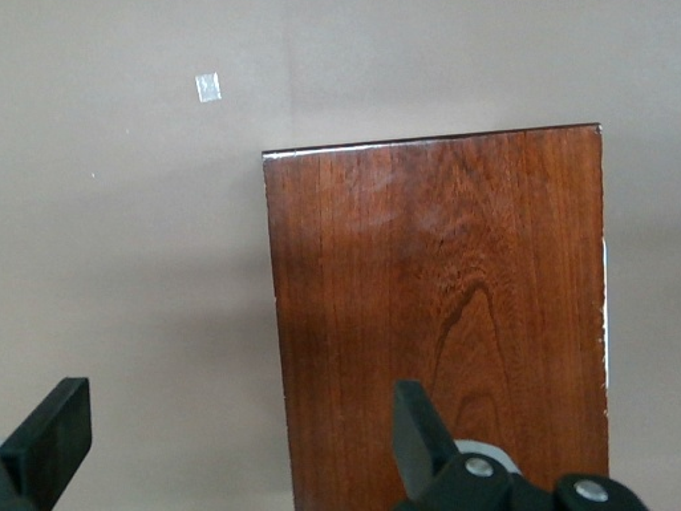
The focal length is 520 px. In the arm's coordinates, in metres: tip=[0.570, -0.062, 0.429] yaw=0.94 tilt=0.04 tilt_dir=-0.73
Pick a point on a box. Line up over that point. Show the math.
Box: at (444, 312)
Where the gripper would land: (267, 205)
Error right in the image ≈ 0.138 m
Error up in the image ≈ -0.057 m
Image right, in the arm's axes = (cos(yaw), sin(yaw)) = (cos(0.94), sin(0.94)) = (0.590, 0.808)
Image up, in the arm's axes = (-sin(yaw), cos(yaw)) = (-0.808, 0.590)
Move = error right * image right + error up * image up = 0.138 * (0.590, 0.808) + (-0.057) * (-0.808, 0.590) = (0.127, 0.078) m
New position = tip + move = (0.570, -0.062) + (0.127, 0.078) = (0.697, 0.016) m
Distance to move = sqrt(0.127^2 + 0.078^2) = 0.149 m
Lined up before the move (within 0.02 m)? 0.149 >= 0.02, so no
